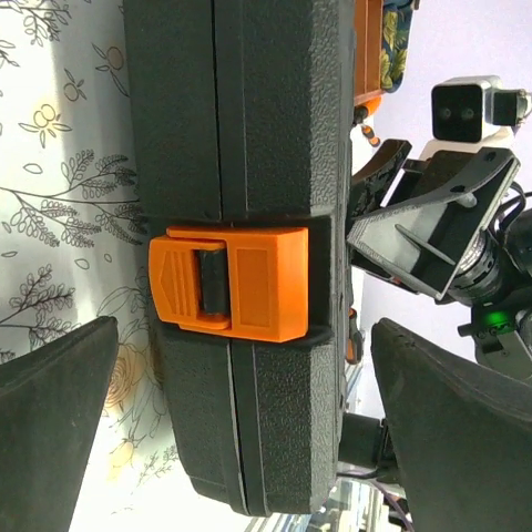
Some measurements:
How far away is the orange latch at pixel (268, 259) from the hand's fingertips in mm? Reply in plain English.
Around 29 mm, I'd say.
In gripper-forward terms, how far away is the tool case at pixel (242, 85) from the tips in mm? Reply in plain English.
39 mm ahead.
